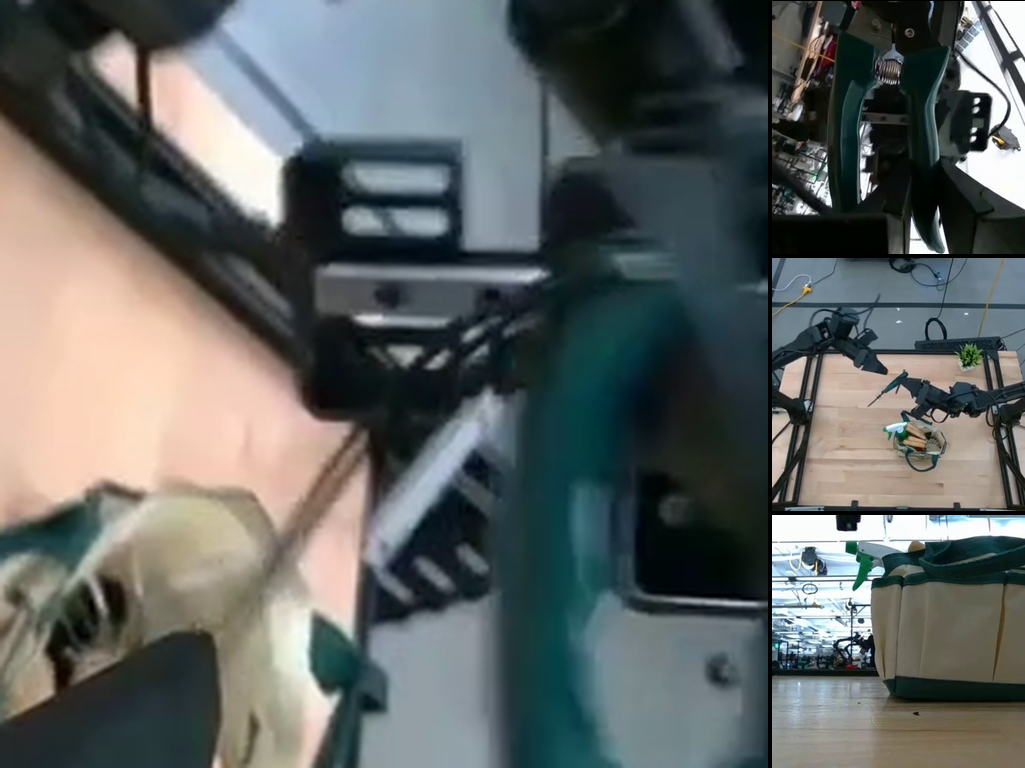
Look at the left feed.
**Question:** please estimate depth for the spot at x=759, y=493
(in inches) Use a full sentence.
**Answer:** The spot at x=759, y=493 is at a depth of 5.7 inches.

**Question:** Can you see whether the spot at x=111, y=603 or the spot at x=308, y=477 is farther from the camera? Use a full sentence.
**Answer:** In this photo, of the spot at x=111, y=603 and the spot at x=308, y=477, the more distant one is the spot at x=308, y=477.

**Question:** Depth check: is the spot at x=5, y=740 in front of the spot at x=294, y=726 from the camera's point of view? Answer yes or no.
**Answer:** Yes.

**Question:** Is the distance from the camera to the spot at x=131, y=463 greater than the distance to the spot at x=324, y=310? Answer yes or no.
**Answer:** Yes.

